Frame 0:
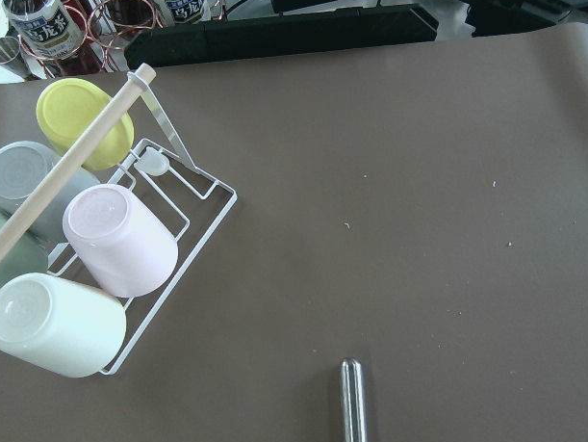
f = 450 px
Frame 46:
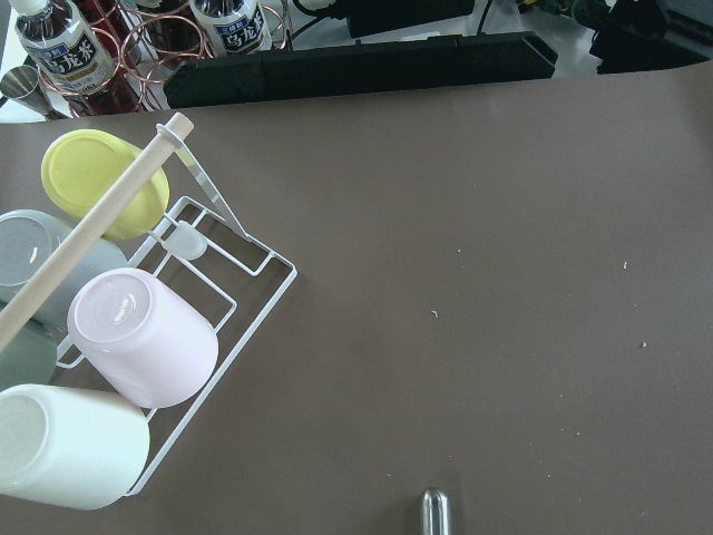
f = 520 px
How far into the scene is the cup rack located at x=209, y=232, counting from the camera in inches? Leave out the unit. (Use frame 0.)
19.6

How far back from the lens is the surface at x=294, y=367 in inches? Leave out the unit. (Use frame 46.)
17.6

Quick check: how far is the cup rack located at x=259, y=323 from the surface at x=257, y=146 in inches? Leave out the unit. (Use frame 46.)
7.1

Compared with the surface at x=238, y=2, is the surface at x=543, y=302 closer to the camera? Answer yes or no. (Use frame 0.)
Yes

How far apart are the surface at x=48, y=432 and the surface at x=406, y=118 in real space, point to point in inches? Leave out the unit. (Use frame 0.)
20.1

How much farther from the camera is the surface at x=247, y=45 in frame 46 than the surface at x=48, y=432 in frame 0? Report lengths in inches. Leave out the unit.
2.8

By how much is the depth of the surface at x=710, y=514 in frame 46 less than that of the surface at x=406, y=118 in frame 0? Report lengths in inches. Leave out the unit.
5.6

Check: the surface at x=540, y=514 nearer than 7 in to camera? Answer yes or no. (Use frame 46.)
No

